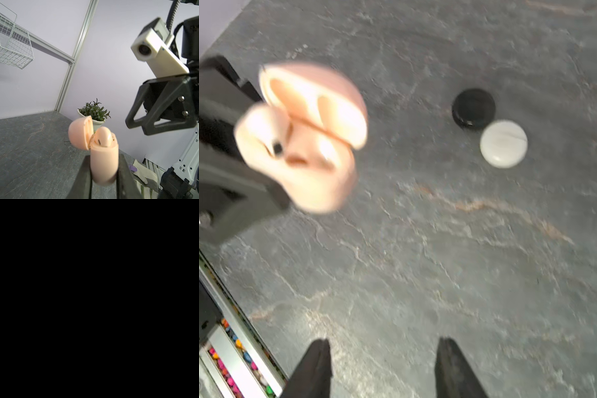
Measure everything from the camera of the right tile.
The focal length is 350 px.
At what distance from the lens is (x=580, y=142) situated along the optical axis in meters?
0.381

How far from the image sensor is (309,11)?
20.55 inches

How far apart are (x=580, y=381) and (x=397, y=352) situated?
0.168 meters

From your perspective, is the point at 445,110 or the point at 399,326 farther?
the point at 445,110

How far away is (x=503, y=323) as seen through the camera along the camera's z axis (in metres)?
0.360

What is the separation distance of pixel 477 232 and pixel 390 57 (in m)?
0.248

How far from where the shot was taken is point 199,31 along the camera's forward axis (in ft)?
1.830

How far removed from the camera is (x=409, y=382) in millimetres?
368

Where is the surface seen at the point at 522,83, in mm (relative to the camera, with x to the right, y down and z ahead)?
(149, -130, 411)

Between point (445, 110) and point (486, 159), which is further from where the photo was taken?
point (445, 110)

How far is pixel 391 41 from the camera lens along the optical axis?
1.541 feet

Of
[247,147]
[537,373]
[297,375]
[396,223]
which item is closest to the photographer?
[297,375]

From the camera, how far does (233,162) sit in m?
0.136

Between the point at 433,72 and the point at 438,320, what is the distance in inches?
10.97

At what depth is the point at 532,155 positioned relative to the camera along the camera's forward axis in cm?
39.0

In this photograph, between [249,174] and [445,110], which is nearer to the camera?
[249,174]

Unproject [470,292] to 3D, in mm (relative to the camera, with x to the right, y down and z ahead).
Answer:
(74, 88, 373)

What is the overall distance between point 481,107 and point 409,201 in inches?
5.13

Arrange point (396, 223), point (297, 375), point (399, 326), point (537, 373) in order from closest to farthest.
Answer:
point (297, 375) → point (537, 373) → point (399, 326) → point (396, 223)

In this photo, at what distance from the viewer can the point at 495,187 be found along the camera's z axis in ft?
1.283

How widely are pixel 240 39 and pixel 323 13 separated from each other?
15.0 cm

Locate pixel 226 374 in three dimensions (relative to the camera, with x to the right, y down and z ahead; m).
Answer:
(-0.201, 0.190, 0.419)

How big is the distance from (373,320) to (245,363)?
0.533 ft
